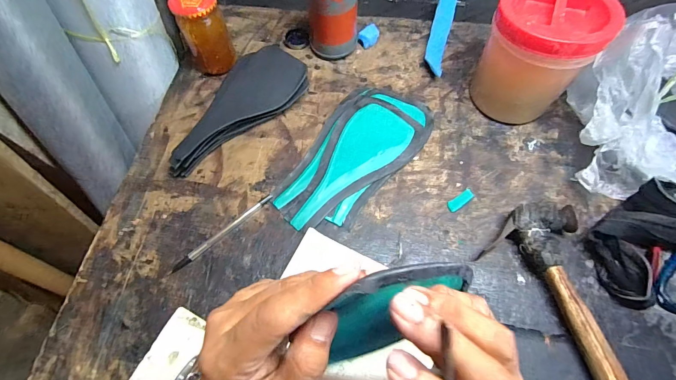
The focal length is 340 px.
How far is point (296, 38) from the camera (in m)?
0.545
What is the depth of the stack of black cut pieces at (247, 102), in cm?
46.4
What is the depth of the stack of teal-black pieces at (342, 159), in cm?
44.3
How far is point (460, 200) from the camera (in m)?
0.416
